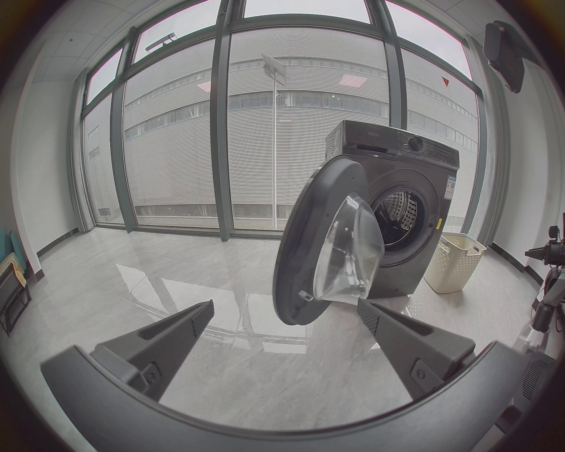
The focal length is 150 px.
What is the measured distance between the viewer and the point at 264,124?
3.599 ft

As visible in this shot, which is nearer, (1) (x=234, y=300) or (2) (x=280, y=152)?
(1) (x=234, y=300)

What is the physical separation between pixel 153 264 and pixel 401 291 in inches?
68.22

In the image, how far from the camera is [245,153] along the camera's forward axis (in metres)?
1.202

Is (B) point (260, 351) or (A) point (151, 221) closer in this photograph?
(B) point (260, 351)

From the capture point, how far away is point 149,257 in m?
1.065

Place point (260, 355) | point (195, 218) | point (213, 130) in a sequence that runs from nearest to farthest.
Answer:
1. point (260, 355)
2. point (213, 130)
3. point (195, 218)

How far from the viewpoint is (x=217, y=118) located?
3.196 feet

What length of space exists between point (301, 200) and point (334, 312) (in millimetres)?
698

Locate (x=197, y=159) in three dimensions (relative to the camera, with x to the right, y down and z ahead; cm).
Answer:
(-77.3, -60.8, 122.2)

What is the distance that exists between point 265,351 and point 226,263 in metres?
0.683

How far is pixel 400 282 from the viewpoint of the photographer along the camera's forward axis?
0.666 metres

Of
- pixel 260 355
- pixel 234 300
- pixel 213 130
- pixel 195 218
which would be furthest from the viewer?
pixel 195 218

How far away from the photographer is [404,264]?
0.621 meters

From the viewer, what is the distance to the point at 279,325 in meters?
0.626

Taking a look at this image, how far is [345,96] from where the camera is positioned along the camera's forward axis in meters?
0.946

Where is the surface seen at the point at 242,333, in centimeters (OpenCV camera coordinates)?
(-17.4, 47.9, 58.1)

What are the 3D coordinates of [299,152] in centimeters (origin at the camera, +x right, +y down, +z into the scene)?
(14.5, -59.7, 116.6)

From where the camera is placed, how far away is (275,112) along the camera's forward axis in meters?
1.052

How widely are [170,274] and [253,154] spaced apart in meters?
1.130

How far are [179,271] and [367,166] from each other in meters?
1.252

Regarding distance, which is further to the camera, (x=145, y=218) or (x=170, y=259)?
(x=145, y=218)

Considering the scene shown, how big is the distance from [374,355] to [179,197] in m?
1.920
